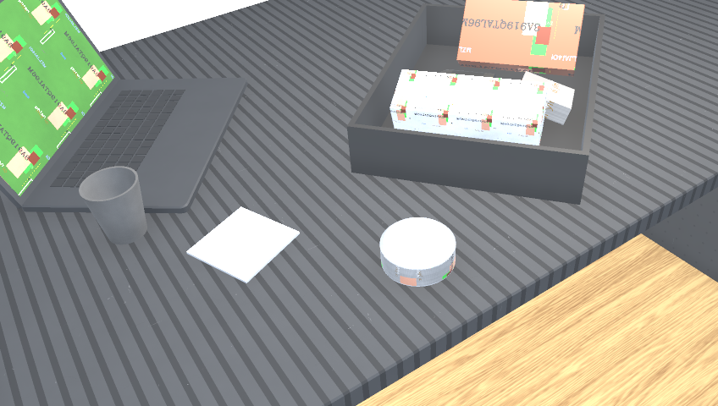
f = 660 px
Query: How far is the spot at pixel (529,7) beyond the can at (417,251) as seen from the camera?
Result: 9.0 inches
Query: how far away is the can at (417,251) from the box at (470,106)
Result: 9.7 inches
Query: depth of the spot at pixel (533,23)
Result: 37.2 inches
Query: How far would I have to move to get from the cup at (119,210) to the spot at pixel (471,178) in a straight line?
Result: 17.1 inches
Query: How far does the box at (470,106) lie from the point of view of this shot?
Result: 34.0 inches
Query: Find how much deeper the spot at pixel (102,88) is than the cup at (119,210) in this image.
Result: 12.3 inches
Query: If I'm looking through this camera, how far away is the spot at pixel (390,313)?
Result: 27.5 inches
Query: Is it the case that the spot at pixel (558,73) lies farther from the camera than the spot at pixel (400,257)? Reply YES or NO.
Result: YES
